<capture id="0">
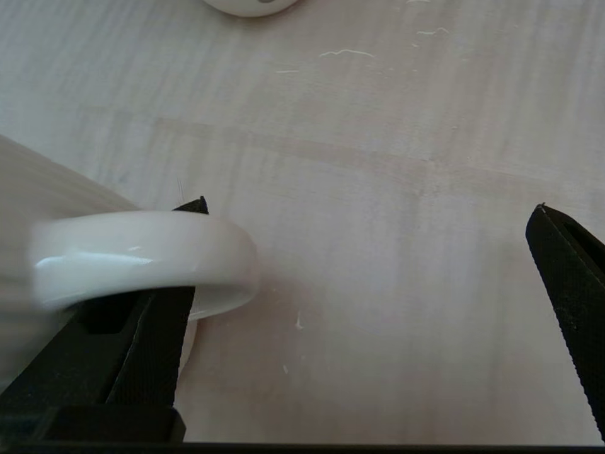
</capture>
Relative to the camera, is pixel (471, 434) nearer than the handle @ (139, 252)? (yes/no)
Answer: No
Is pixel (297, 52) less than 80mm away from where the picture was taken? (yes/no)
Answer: No
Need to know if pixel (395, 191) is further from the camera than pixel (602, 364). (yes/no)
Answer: Yes
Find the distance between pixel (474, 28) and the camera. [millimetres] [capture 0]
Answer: 164mm
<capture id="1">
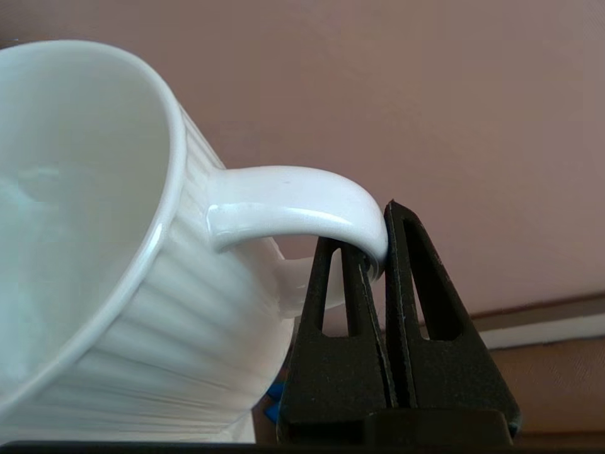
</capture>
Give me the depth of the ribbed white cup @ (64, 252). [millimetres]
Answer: 135mm
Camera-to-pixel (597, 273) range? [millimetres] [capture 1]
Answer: 340mm
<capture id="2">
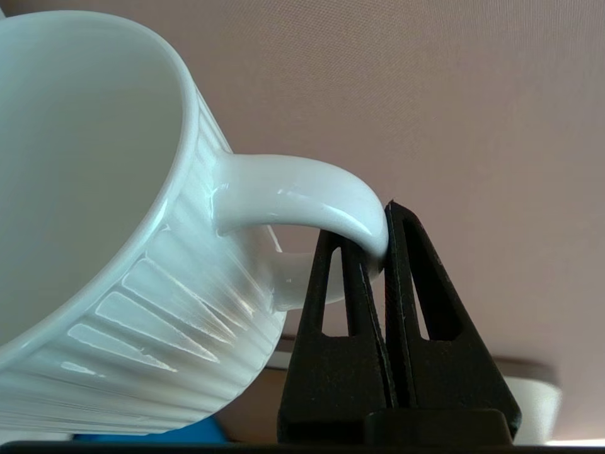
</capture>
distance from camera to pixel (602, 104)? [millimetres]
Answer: 202mm
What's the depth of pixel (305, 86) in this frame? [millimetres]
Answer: 251mm
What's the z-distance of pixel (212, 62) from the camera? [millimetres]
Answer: 259mm
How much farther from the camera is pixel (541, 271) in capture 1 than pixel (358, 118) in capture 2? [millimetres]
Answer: 99mm
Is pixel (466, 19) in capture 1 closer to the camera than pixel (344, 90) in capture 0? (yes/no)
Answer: No
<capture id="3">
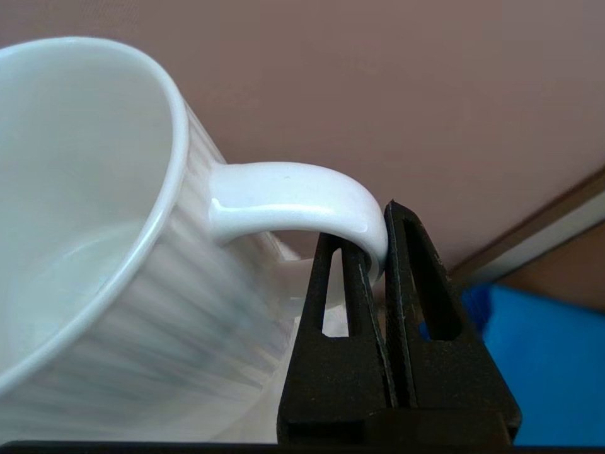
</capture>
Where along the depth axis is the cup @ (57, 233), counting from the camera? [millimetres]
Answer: 141mm
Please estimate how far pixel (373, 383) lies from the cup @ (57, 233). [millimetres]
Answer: 119mm
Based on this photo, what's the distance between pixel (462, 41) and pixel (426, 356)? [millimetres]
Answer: 240mm
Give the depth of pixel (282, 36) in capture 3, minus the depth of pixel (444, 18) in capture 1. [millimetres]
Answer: 53mm
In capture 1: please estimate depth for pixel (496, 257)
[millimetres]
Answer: 354mm
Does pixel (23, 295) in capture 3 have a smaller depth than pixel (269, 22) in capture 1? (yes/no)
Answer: Yes
